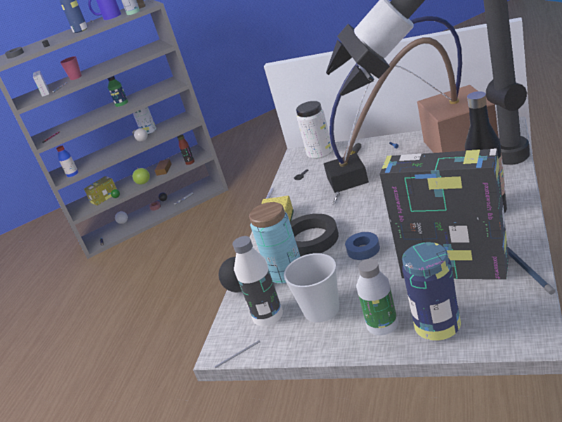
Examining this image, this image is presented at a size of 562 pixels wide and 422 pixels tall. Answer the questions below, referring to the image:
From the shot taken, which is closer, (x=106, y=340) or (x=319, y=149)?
(x=319, y=149)

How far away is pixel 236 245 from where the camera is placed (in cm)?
106.3

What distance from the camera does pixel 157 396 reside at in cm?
208.7

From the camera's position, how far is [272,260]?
1.179 metres

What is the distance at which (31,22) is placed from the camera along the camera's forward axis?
3071 mm

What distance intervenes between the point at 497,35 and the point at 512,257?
41.3 cm

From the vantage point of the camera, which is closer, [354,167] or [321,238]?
[321,238]

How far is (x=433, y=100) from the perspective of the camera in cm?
144.6

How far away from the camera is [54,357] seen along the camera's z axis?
94.14 inches

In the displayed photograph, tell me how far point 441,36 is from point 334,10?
2.402 metres

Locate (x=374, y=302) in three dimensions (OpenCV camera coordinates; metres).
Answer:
(0.139, 0.137, 1.001)

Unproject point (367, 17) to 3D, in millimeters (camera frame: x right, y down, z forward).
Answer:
(141, -315, 1091)

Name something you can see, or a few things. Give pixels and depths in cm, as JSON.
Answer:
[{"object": "box", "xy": [449, 209], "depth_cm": 102.6}]

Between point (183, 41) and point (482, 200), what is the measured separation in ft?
8.842

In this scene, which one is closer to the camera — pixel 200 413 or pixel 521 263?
pixel 521 263

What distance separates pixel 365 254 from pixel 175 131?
1859 millimetres

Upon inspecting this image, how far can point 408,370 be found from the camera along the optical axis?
980 mm

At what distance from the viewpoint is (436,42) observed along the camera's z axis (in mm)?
1274
